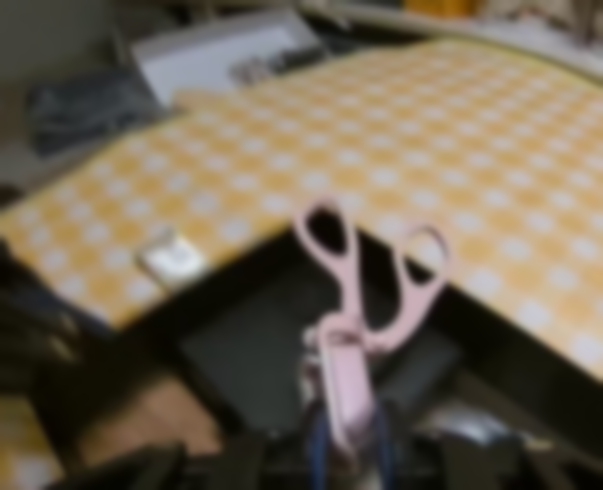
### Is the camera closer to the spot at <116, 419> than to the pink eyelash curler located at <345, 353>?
no

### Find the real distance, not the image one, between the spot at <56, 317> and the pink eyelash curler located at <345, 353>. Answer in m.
~0.104 metres

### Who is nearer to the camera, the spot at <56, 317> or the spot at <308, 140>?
the spot at <56, 317>

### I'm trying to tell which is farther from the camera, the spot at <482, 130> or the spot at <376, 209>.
the spot at <482, 130>

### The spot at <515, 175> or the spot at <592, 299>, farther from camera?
the spot at <515, 175>

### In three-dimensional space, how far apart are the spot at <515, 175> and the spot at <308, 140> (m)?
~0.181 metres

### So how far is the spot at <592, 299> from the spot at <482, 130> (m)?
~0.213 metres

